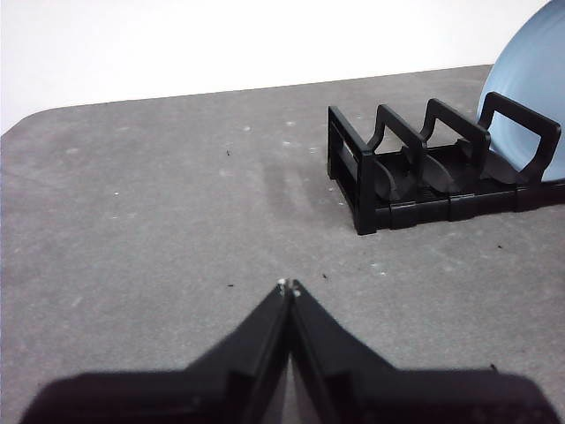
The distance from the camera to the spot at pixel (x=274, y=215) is 38.9 cm.
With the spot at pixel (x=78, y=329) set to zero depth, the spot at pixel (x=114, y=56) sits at 41.6 cm.
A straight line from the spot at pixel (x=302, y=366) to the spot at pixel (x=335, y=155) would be 34.9 cm long.
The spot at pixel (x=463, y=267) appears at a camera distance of 31.4 cm.
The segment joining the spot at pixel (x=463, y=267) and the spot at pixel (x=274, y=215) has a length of 17.3 cm.
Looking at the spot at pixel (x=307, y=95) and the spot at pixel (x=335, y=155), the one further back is the spot at pixel (x=307, y=95).
